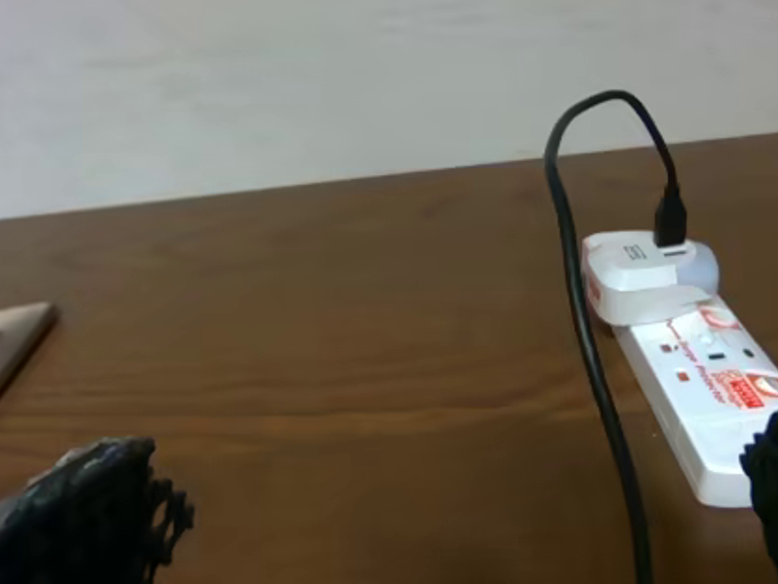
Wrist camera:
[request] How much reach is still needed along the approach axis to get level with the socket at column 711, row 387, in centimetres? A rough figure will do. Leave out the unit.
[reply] 17
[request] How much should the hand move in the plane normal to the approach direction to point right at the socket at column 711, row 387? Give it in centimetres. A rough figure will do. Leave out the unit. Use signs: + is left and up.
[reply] [-13, -11]
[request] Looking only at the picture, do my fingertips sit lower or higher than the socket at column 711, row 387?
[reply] lower
